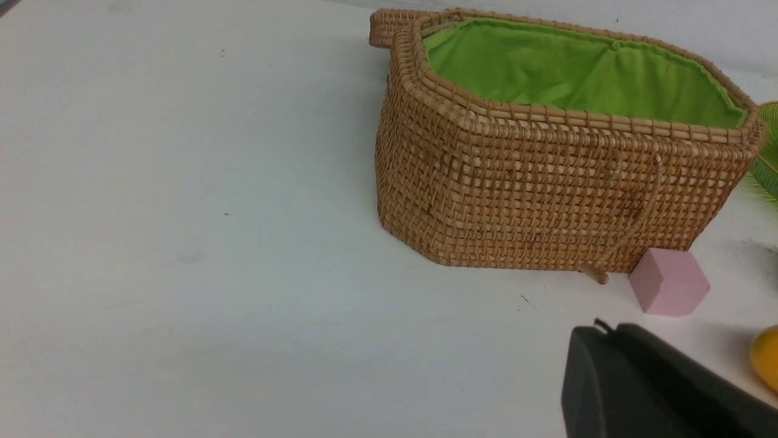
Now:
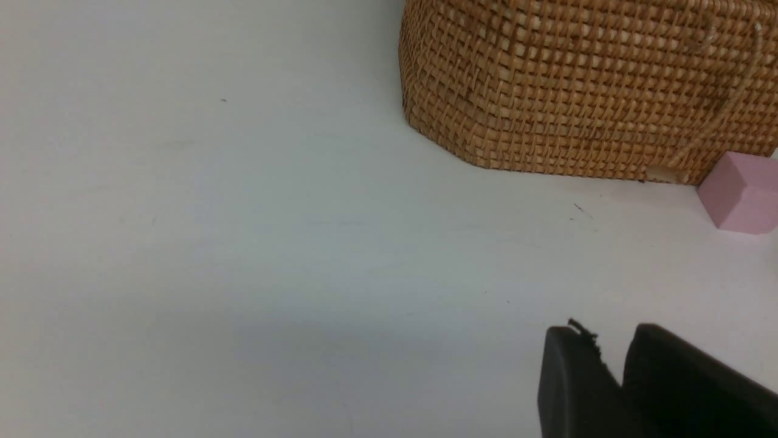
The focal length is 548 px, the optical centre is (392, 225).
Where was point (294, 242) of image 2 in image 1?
[285, 344]
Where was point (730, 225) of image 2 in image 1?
[655, 310]
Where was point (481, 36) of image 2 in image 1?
[436, 168]
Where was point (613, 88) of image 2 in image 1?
[546, 205]
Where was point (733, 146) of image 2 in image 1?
[655, 243]
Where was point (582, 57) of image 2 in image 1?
[517, 184]
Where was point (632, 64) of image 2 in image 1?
[559, 187]
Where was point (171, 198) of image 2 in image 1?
[184, 309]
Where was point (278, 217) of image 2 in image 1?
[272, 321]
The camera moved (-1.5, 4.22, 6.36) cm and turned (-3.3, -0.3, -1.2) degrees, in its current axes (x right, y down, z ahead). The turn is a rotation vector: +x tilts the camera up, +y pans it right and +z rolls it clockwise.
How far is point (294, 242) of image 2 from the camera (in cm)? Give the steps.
Same point in image 1: (285, 344)
Lens distortion: small
With the camera's turn undone = (285, 344) rotated by (3.3, 0.3, 1.2) degrees = (287, 309)
Parallax in y = 309 - 242 = 67 px
Pixels from centre = 309 - 225 = 84 px
Depth = (focal length · move down - pixels from centre · move ahead) / parallax = (548 · 4.22 - 84 · 6.36) / 67 = (2312.56 - 534.24) / 67 = 1778.32 / 67 = 26.5 cm
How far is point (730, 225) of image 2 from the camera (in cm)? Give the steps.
Same point in image 1: (655, 310)
Lens distortion: small
With the camera's turn undone = (655, 310) rotated by (3.3, 0.3, 1.2) degrees = (655, 284)
Parallax in x = 655 - 730 = -75 px
Pixels from centre = 655 - 392 = 263 px
Depth = (focal length · move right - pixels from centre · move ahead) / parallax = (548 · (-1.5) - 263 · 6.36) / (-75) = (-822 - 1672.68) / (-75) = -2494.68 / (-75) = 33.3 cm
